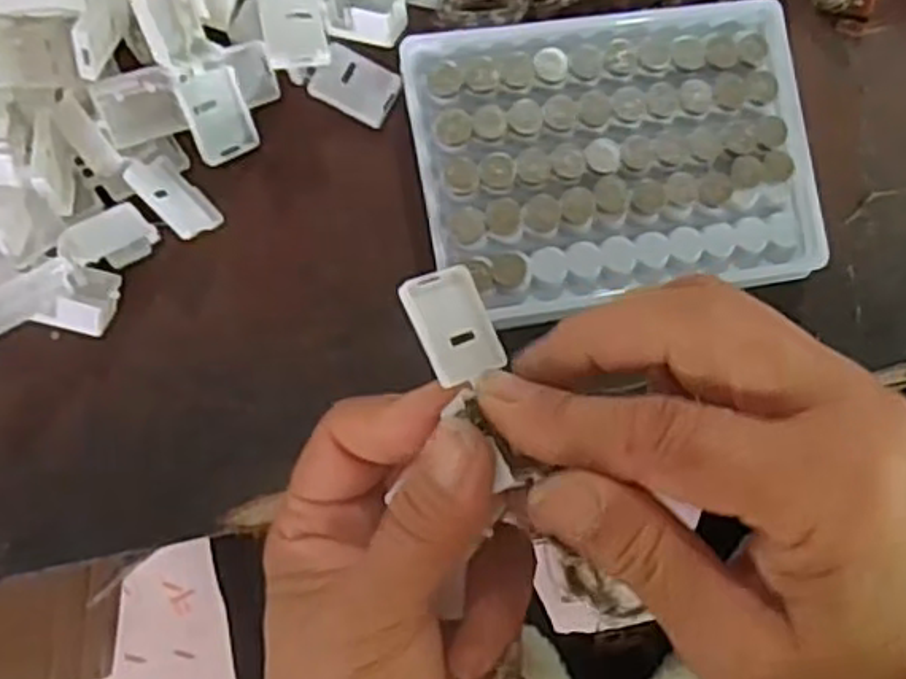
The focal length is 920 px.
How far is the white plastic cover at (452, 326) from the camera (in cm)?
22.6
